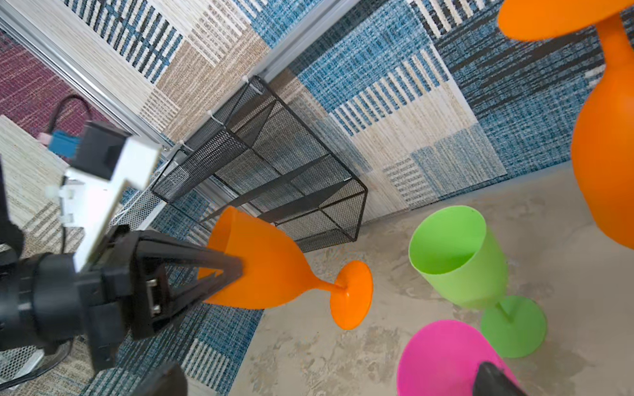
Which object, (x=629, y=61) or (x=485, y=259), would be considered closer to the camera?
(x=629, y=61)

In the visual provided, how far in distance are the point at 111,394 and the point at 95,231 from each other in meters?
0.593

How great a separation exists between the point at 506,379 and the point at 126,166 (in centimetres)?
23.7

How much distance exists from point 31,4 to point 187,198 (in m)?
0.456

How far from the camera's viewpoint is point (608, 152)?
0.181 meters

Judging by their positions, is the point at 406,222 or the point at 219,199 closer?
the point at 406,222

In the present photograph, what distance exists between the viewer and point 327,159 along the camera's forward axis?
646 millimetres

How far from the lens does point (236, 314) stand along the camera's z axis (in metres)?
0.857

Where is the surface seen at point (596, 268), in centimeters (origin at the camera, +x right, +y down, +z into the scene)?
(32.5, 7.6, 37.0)

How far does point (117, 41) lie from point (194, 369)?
66.0 centimetres

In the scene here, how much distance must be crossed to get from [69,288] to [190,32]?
47.4 cm

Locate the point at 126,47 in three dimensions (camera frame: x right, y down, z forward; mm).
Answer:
(-364, -269, 638)

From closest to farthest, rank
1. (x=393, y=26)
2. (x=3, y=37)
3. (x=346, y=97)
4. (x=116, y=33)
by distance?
(x=393, y=26) → (x=346, y=97) → (x=116, y=33) → (x=3, y=37)

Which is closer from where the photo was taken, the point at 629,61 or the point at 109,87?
the point at 629,61

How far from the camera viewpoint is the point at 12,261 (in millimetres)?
233

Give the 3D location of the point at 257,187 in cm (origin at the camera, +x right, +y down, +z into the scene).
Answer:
(-14.6, -2.4, 80.7)

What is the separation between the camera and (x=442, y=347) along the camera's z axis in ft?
0.946

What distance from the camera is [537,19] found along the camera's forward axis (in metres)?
0.143

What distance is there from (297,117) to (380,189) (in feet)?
0.774

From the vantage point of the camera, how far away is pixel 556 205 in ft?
1.485

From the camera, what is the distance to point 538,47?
42.5 cm

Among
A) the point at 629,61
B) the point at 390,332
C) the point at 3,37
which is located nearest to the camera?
the point at 629,61

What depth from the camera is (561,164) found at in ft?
1.608
